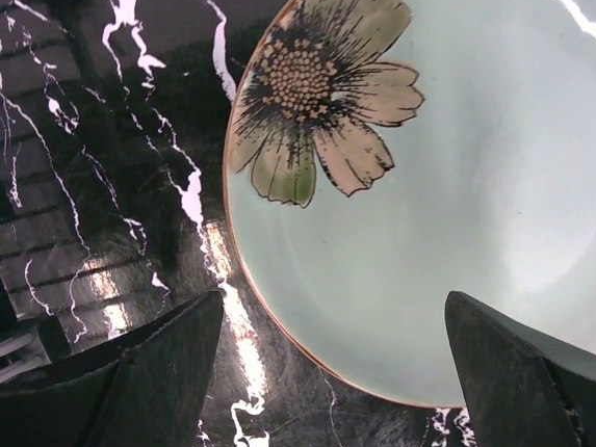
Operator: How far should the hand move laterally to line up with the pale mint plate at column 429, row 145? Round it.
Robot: right: 5 centimeters
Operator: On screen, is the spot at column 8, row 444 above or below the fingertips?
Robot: below
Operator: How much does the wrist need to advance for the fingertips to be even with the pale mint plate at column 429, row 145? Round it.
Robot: 8 centimeters
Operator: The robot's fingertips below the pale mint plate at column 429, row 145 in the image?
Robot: yes
